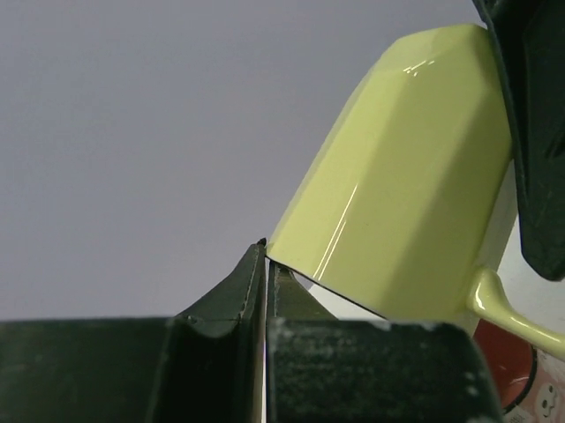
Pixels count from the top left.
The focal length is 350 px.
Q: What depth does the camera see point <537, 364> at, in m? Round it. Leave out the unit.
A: 0.20
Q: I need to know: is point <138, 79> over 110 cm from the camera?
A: No
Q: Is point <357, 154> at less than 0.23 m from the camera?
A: Yes
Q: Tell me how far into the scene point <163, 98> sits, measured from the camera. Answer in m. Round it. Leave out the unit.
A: 0.54
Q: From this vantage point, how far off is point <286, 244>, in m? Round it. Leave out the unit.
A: 0.12
